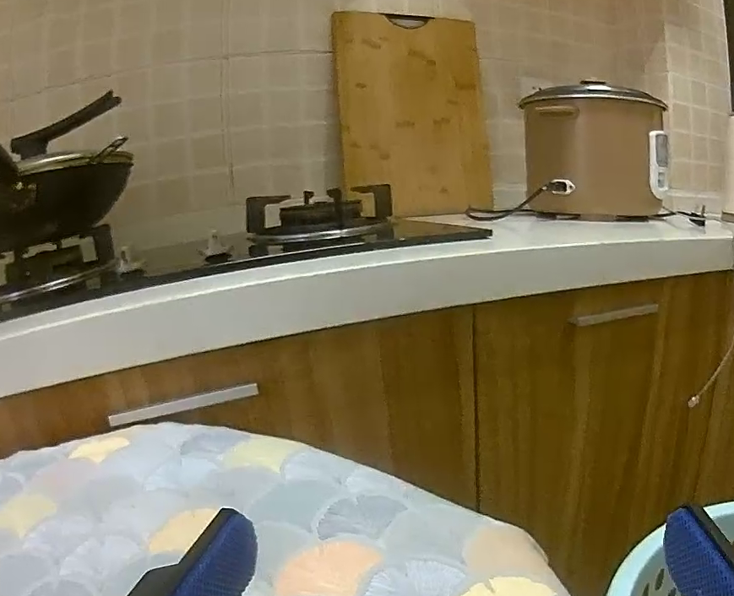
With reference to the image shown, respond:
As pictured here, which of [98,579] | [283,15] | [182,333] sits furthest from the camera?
[283,15]

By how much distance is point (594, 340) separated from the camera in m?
0.59

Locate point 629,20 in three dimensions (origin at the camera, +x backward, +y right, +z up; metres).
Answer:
(-1.089, 0.631, 0.752)

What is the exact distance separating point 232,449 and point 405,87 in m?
0.84

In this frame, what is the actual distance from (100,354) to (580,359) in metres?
0.52

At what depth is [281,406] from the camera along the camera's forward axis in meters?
0.48

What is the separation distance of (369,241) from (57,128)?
0.49m

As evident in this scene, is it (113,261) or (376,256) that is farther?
(113,261)

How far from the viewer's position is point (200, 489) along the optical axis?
0.32m

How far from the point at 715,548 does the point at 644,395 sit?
0.65 meters

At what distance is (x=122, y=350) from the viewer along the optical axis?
40.8cm

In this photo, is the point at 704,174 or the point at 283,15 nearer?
the point at 283,15

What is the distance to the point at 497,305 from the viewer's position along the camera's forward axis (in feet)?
1.74

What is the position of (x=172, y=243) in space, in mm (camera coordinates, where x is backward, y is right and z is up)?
(-951, -375, 111)

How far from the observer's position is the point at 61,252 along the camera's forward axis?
64.9cm

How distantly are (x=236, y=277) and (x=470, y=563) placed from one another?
335 millimetres

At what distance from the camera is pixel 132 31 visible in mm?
847

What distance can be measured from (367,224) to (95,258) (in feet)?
1.30

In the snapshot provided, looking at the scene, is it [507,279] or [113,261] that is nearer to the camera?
[507,279]

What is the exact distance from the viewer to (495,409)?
1.831 ft

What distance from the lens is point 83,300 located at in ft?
1.50

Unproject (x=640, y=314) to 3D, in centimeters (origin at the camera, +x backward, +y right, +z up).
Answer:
(-59.6, 34.5, -1.4)

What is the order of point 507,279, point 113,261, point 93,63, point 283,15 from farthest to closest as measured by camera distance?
point 283,15 → point 93,63 → point 113,261 → point 507,279
